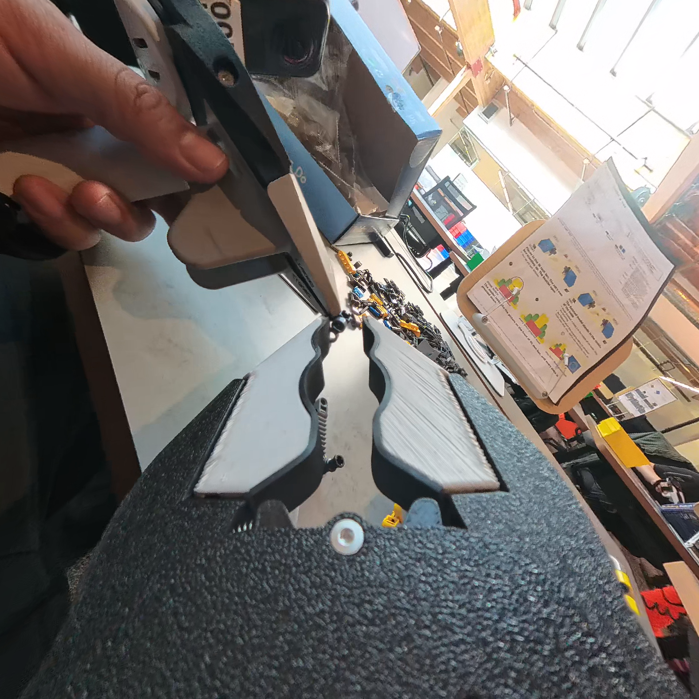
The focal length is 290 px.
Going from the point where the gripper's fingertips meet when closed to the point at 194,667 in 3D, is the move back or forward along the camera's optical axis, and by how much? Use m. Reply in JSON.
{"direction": "back", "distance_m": 0.115}

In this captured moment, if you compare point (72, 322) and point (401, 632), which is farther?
point (72, 322)

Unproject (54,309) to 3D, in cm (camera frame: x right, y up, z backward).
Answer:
(-22.1, 3.0, -22.0)

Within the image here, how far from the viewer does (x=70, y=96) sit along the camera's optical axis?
10.0 cm

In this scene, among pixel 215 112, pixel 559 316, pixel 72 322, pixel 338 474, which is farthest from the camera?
pixel 559 316

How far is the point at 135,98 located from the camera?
0.334 feet

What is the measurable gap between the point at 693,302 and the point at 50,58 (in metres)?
7.004

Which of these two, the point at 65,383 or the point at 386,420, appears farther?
the point at 65,383

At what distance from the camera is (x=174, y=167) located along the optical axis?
11.5 cm

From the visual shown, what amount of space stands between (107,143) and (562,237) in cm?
67.4

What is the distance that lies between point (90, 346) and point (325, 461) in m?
0.128

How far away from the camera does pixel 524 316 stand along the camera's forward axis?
55.7cm

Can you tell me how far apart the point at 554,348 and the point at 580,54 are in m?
6.976

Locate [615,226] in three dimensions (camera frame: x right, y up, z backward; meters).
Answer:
(0.542, 0.251, -0.598)

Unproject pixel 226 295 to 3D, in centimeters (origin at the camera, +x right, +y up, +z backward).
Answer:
(-8.6, 3.8, -20.6)

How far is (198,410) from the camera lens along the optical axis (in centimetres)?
14.6

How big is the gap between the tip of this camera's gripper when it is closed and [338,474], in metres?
0.099

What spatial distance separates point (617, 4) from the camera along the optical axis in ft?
13.019

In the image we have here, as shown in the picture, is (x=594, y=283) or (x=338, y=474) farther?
(x=594, y=283)

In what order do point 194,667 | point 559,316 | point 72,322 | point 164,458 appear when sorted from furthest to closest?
point 559,316 > point 72,322 > point 164,458 > point 194,667

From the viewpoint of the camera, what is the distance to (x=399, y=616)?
4.3 cm

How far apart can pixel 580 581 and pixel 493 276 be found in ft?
1.884

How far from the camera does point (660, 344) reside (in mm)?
4950

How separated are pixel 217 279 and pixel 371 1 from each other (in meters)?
3.438

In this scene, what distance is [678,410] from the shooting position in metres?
4.419

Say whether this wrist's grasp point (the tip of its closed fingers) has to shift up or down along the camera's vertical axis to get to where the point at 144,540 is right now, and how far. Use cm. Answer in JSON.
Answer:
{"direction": "down", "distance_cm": 5.0}

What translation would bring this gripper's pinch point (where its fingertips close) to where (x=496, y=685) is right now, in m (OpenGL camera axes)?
(0.019, -0.057, 0.116)
